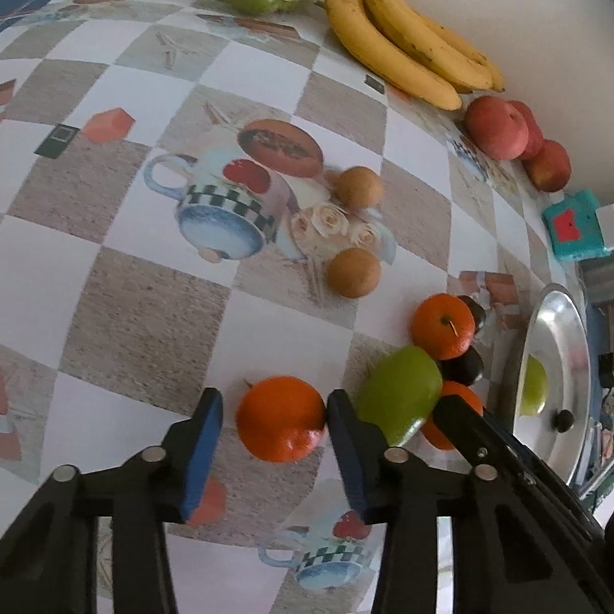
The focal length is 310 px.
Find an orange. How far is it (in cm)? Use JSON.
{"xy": [281, 418], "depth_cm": 10.7}
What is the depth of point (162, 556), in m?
0.04
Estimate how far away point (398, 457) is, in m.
0.07
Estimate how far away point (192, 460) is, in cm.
7.7
